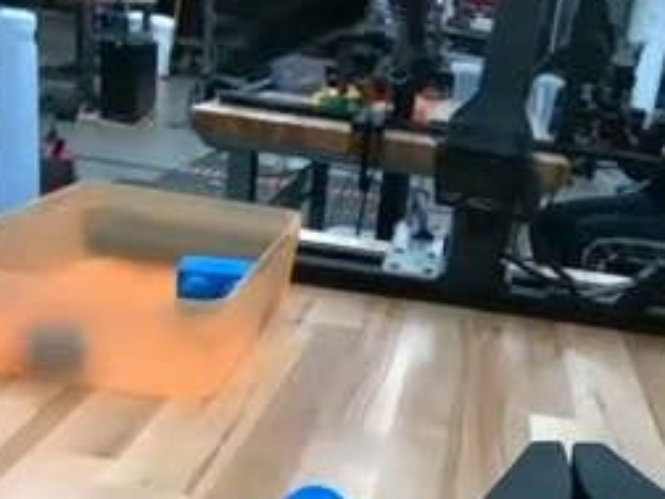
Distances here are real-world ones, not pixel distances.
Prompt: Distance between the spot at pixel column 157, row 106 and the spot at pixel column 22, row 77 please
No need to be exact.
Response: Roughly 247 cm.

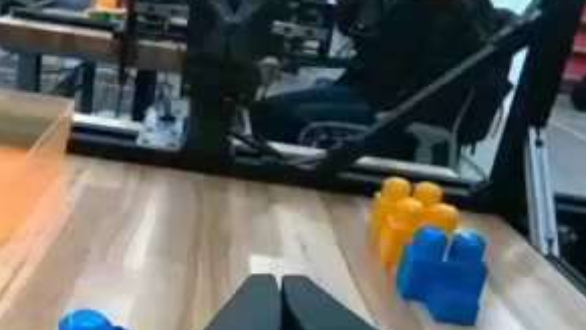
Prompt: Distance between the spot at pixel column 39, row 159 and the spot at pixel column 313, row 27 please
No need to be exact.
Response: Roughly 28 cm.

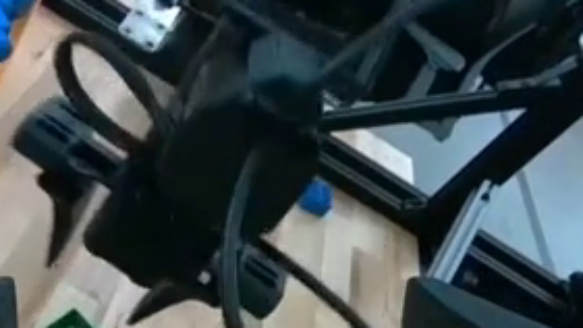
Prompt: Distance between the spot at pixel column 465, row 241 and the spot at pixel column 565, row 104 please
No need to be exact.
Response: Roughly 18 cm.

